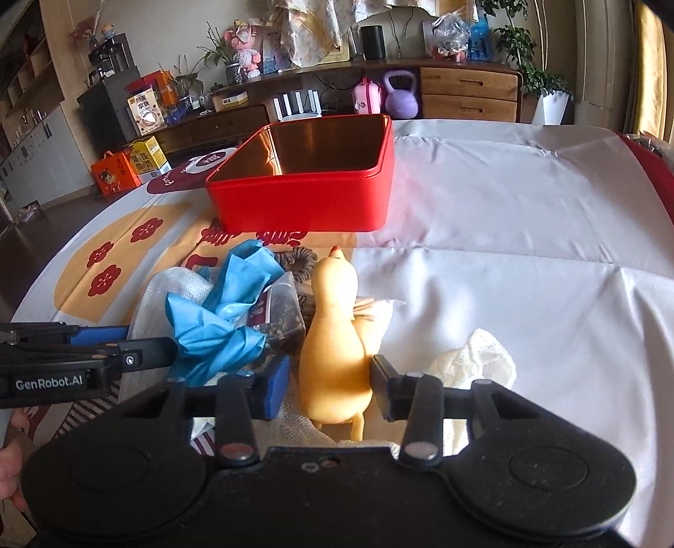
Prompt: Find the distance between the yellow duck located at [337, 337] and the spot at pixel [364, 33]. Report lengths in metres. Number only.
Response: 1.842

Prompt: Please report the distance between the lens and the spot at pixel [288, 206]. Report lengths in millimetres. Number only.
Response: 290

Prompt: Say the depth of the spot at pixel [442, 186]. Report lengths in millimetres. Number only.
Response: 330

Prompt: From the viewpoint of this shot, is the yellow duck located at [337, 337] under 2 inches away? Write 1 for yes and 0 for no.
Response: 0

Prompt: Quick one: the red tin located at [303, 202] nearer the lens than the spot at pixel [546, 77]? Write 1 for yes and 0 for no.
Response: 1

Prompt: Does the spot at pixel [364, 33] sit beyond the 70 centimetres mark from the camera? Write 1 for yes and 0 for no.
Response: 1

